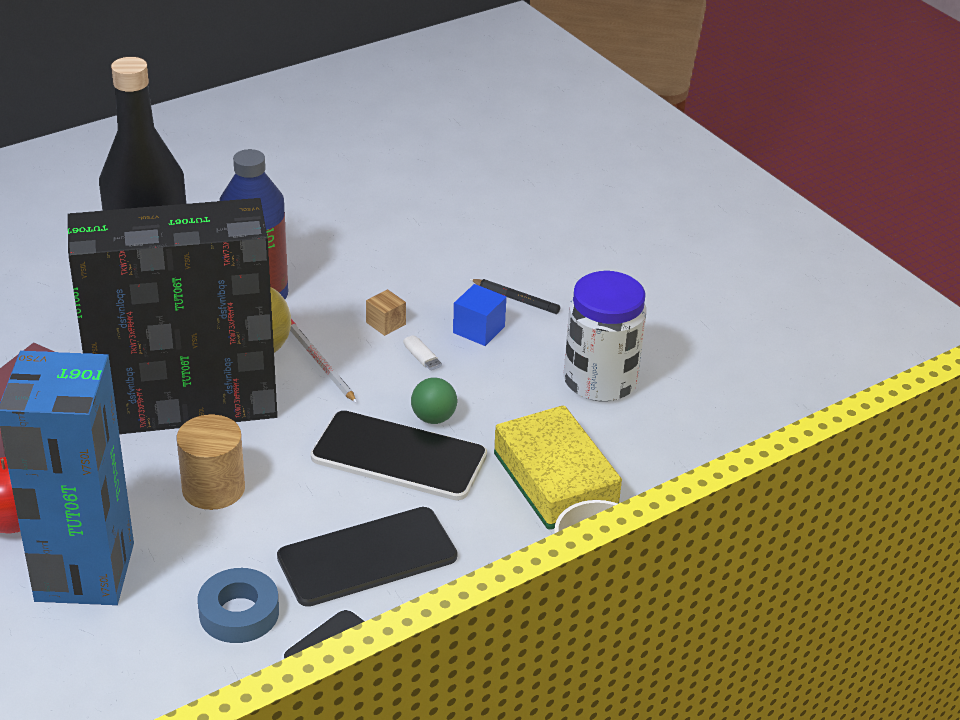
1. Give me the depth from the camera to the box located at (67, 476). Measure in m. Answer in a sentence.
The distance from the camera to the box located at (67, 476) is 1.27 m.
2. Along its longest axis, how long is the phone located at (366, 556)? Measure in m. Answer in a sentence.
The maximum extent of the phone located at (366, 556) is roughly 0.14 m.
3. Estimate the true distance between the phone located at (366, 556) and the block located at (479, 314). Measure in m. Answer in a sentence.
The phone located at (366, 556) and the block located at (479, 314) are 0.32 m apart.
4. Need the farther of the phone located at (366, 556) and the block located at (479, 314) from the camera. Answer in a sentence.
Measured from the camera, the farther of the phone located at (366, 556) and the block located at (479, 314) is the block.
